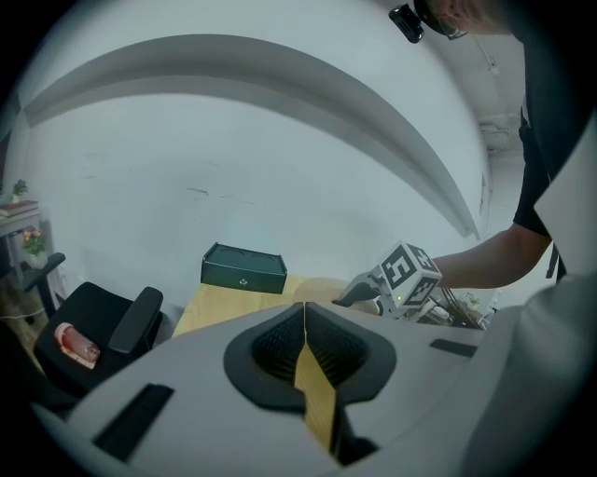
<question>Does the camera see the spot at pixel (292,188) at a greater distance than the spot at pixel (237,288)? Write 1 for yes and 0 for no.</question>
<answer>1</answer>
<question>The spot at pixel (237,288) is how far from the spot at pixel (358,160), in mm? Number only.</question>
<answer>655</answer>
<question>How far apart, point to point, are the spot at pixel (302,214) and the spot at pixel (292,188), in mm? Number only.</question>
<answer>102</answer>
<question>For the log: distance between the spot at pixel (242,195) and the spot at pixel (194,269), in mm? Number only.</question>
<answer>325</answer>
